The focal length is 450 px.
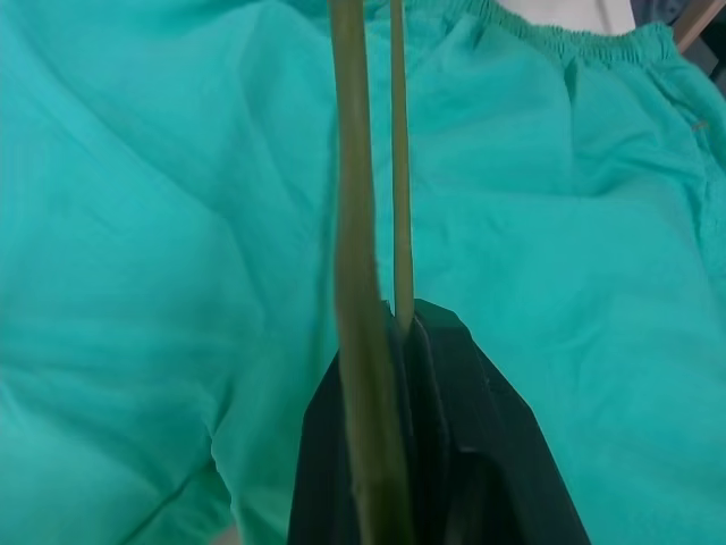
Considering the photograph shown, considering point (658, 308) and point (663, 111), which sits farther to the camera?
point (663, 111)

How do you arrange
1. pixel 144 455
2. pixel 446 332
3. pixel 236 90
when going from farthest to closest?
pixel 236 90, pixel 144 455, pixel 446 332

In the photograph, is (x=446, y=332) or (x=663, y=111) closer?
(x=446, y=332)

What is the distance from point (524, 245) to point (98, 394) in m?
0.14

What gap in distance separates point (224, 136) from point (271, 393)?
0.10m

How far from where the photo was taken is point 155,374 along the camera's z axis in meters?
0.13

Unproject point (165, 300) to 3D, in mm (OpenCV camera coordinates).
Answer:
(-63, 8, 143)

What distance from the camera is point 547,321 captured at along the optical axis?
153 millimetres

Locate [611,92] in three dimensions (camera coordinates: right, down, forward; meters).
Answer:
(0.124, -0.091, 0.218)

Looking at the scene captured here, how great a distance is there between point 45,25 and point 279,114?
0.11 metres

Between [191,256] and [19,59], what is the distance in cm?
11.5

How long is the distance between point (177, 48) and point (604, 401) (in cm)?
21.6

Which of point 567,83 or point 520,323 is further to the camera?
point 567,83

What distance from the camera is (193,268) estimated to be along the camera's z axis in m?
0.15

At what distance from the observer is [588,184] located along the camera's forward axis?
0.649ft

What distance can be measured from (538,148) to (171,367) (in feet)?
0.52

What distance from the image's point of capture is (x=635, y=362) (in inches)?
6.00

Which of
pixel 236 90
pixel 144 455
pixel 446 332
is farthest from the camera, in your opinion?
pixel 236 90

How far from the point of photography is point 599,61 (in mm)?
231

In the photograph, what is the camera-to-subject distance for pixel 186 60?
18.5 centimetres

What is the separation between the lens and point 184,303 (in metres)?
0.14

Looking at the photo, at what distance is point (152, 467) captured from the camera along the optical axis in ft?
0.41

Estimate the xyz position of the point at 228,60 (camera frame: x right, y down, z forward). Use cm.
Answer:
(-5.6, -9.0, 18.6)
